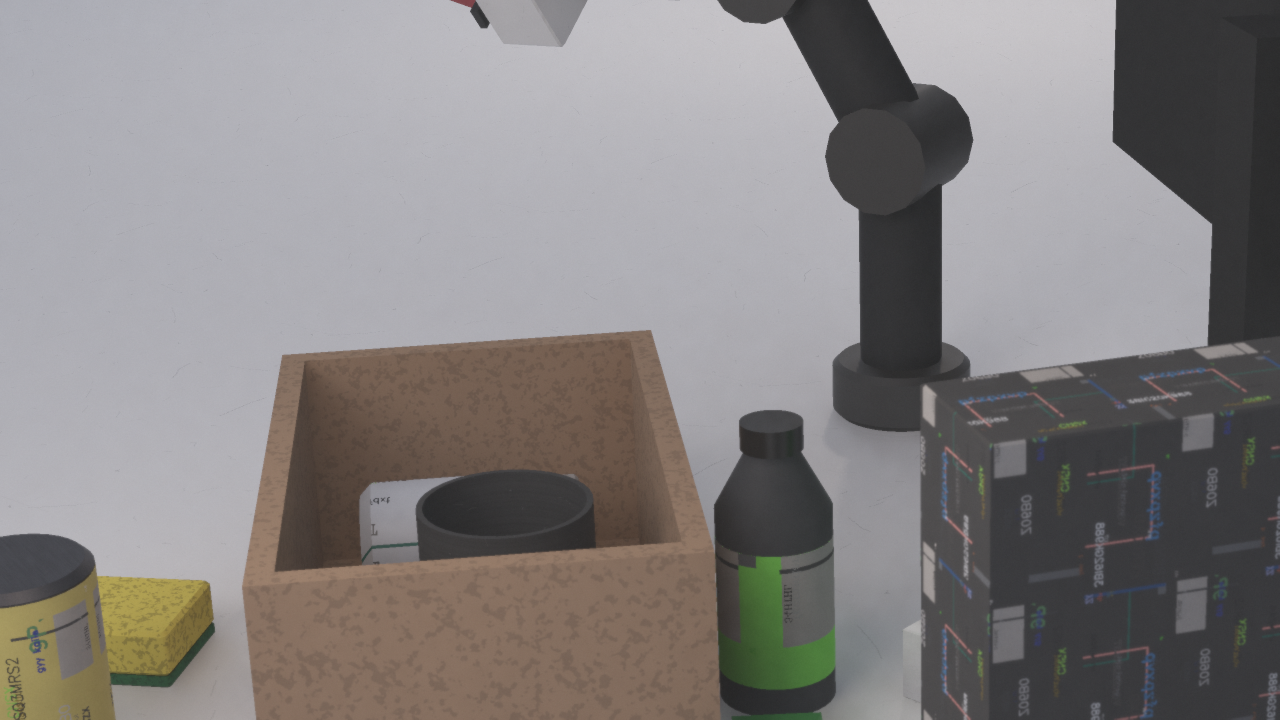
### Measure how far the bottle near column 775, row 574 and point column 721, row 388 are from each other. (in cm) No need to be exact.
46 cm

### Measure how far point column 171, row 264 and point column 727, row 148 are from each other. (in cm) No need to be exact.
54 cm

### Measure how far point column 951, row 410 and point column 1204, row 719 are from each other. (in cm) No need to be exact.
12 cm

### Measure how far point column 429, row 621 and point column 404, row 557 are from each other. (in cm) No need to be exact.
18 cm

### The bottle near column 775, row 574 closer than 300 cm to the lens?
Yes

